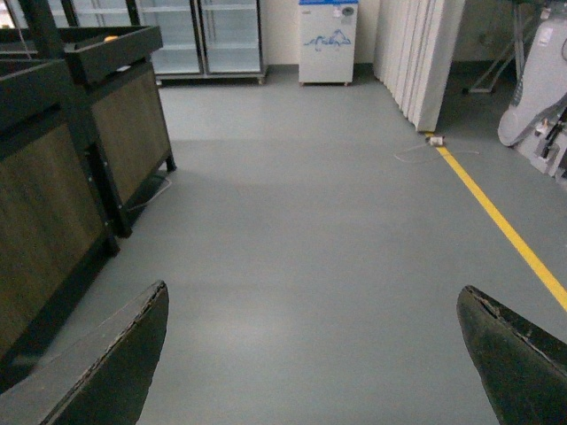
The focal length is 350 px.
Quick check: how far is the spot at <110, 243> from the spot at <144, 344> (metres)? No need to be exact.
I get 1.37 metres.

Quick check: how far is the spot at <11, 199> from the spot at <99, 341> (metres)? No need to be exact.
I get 1.07 metres.

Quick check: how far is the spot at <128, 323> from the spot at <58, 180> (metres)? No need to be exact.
I get 1.21 metres.

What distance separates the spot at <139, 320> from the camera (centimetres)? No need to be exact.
About 8 centimetres from the camera.

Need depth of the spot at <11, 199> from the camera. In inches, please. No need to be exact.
Maybe 36 inches.

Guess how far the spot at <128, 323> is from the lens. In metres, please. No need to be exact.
The spot at <128, 323> sits about 0.08 metres away.

